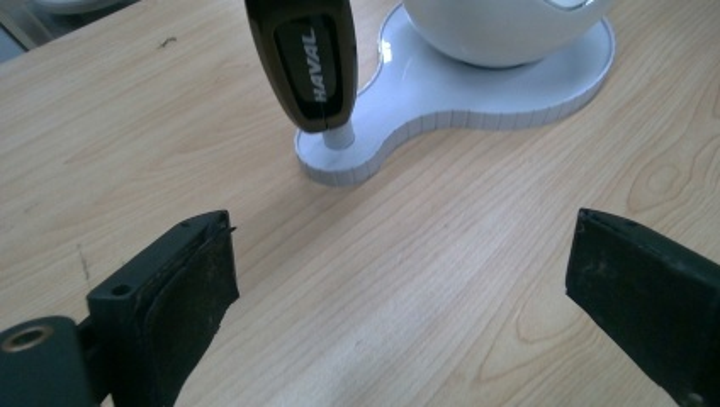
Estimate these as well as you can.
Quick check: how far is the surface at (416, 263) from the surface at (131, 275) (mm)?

around 155 millimetres

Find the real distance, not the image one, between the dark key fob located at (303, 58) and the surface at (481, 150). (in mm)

around 131 millimetres

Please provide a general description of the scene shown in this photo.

The photo looks down at a light wood-grain surface, with the two dark jaws of a gripper visible at the left and right edges. Beyond them, a dark, fob-like object bearing the word "HAVAL" is held up on a pale, curved stand. A rounded white object, only partly in view, rests on the wider part of the same stand.

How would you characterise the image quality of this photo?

The image is somewhat soft and grainy, although the main objects remain discernible.

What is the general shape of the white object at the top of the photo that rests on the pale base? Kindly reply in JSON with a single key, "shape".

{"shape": "rounded"}

